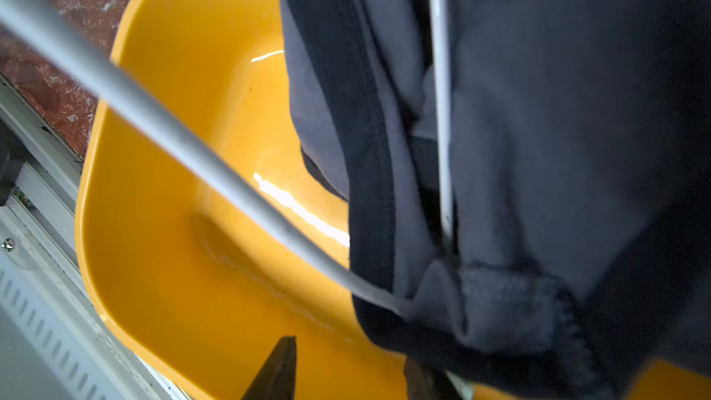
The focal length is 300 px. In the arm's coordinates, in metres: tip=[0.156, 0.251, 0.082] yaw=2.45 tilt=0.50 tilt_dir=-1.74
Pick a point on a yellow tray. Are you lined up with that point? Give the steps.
Yellow tray: pixel (198, 291)
Spot straight below the gripper: (385, 275)
Offset right in the picture ≈ -0.096 m
Offset up in the picture ≈ -0.007 m
Picture right, in the arm's axes = (cos(yaw), sin(yaw)) = (cos(2.45), sin(2.45)) = (-0.770, 0.638)
Picture up, in the arm's axes = (-sin(yaw), cos(yaw)) = (-0.638, -0.770)
Move = offset right × picture right + offset up × picture up = -0.096 × (-0.770, 0.638) + (-0.007) × (-0.638, -0.770) = (0.078, -0.056) m
New position = tip + move = (0.156, 0.251) + (0.078, -0.056) = (0.234, 0.195) m
Distance to move = √(0.078² + (-0.056)²) = 0.096 m
Lined up (within 0.02 m)? 0.096 ≥ 0.02, so no
